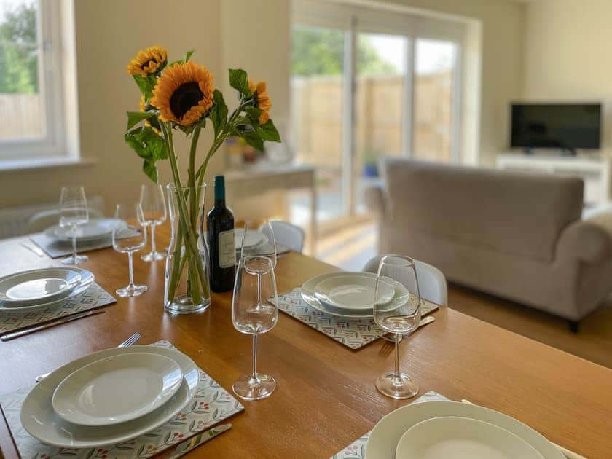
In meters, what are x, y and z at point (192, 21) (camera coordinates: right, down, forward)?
(-0.73, -1.34, 3.39)

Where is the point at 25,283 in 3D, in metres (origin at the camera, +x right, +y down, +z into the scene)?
(-0.75, 0.15, 1.41)

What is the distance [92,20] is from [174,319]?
240 cm

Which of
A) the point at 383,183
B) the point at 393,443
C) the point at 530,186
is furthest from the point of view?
the point at 383,183

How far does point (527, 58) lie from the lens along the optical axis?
668 centimetres

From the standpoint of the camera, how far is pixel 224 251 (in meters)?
1.37

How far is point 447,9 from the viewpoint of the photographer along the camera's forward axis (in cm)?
556

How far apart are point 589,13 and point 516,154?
177cm

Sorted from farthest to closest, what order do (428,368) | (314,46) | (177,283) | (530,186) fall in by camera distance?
(314,46), (530,186), (177,283), (428,368)

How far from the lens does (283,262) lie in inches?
65.2

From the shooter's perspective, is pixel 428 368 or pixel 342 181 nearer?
pixel 428 368

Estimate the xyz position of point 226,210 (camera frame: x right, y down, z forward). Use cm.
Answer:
(-20, -5, 135)

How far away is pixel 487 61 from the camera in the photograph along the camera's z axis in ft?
20.5

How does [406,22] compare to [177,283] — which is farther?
[406,22]

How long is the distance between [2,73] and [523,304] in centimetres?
325

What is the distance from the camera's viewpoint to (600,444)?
2.60 feet

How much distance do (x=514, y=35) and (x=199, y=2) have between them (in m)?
4.62

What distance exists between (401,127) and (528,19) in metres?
2.43

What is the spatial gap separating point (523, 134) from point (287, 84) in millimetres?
3525

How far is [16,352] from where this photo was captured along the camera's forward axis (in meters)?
1.09

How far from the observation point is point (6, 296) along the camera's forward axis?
1320 millimetres

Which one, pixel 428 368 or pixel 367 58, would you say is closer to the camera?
pixel 428 368

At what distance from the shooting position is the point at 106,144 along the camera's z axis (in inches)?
124
